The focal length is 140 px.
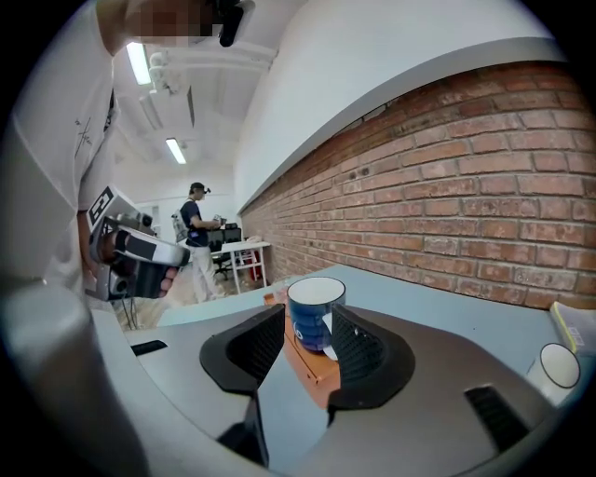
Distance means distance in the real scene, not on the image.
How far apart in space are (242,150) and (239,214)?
6.789 ft

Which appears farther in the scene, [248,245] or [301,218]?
[248,245]

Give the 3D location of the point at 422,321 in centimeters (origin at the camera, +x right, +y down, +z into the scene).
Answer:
(27.8, 20.0, 24.4)

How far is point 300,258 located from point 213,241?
259.7 centimetres

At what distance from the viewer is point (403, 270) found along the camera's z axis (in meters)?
0.45

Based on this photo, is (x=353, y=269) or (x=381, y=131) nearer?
(x=381, y=131)

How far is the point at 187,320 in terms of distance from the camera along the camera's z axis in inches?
12.40

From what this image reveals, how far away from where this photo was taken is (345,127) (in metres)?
0.54

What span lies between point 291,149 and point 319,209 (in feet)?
1.33

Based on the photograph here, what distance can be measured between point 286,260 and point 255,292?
87.2 centimetres

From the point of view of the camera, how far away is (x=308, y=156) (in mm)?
855

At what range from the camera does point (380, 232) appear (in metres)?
0.52

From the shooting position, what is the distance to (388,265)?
50.2 centimetres

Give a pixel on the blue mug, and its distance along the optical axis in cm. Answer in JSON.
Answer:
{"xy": [315, 312], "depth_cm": 14.4}

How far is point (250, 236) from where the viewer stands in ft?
9.60

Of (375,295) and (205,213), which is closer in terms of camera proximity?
(375,295)

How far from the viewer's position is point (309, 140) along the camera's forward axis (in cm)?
63.6

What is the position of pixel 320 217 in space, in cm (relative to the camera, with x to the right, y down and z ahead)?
(10.1, -11.7, 83.6)
